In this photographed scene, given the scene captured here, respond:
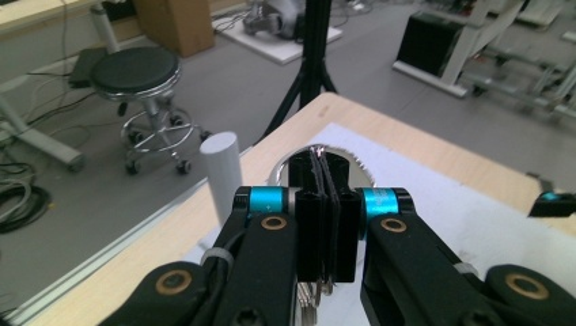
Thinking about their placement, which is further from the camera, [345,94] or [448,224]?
[345,94]

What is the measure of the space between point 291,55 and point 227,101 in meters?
0.62

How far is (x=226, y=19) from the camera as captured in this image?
8.039 ft

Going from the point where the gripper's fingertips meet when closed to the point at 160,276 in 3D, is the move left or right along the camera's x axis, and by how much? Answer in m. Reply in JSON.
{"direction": "left", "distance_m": 0.035}

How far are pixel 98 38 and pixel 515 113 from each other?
2371 mm

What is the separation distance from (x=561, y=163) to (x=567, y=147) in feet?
0.52

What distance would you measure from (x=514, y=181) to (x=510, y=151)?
1.22m

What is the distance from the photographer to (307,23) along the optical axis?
3.902 feet

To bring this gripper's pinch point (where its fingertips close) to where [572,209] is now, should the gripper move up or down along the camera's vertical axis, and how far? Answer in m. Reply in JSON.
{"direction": "down", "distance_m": 0.041}

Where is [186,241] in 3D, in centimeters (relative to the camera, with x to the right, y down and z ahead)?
(-14.2, 10.9, 41.3)

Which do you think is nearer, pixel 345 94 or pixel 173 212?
pixel 173 212

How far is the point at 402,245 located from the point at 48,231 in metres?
1.43

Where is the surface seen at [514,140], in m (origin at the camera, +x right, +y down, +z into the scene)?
(1.189, -0.118, 1.538)

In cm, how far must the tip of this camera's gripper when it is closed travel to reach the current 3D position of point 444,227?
38.8

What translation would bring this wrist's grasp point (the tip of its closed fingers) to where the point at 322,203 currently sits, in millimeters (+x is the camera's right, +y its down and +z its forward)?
(0, 4, -30)

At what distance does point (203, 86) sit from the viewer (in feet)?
5.96

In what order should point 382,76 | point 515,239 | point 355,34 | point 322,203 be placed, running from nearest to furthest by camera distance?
point 322,203 < point 515,239 < point 382,76 < point 355,34

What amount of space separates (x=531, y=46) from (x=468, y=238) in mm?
2728

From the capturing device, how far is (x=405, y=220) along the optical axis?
2.92 inches

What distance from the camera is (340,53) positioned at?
2.16m

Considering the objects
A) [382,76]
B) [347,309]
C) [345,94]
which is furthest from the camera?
[382,76]

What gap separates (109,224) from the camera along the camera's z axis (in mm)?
1138

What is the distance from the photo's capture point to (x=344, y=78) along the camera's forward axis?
1.92 metres

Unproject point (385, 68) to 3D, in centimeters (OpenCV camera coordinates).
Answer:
(66.6, -65.0, 202.1)

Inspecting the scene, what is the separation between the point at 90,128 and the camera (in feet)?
4.99

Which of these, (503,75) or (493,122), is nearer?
(493,122)

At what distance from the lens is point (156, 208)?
3.925 feet
